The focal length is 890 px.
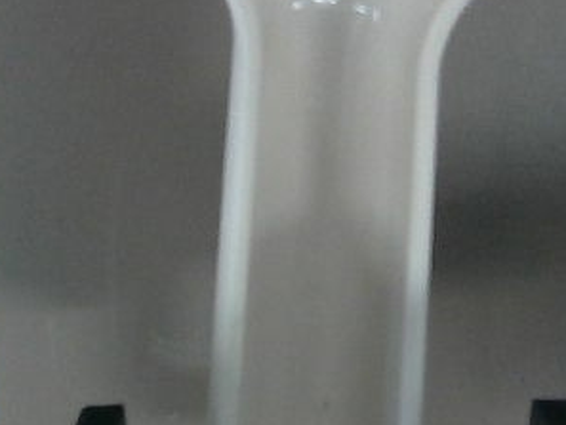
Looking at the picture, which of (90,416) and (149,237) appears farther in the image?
(149,237)

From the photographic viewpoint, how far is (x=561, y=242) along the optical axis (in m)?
0.210

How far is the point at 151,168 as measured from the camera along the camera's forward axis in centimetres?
20.3

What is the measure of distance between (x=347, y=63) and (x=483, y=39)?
7.0 centimetres

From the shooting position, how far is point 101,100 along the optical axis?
199 mm

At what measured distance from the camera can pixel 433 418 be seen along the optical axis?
21.9 centimetres

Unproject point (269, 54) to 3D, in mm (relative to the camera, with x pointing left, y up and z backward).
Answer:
(2, 25, -138)

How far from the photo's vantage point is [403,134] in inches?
5.40

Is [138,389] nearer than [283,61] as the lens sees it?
No

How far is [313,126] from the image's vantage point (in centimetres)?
13.8

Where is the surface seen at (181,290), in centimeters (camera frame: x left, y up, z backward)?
(2.4, -1.8, -21.0)

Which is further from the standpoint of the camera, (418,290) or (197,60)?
(197,60)

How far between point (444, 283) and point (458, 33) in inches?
2.27

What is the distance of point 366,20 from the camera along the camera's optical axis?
0.139m

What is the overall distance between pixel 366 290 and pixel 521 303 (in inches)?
3.50

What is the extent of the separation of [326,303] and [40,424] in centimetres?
10.9

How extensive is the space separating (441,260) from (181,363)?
0.218 ft

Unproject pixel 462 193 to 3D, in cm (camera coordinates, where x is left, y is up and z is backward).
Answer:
(-4.1, 0.4, -20.6)

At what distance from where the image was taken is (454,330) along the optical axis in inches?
8.42

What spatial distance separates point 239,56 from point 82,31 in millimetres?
71

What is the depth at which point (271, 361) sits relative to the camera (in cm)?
13.6
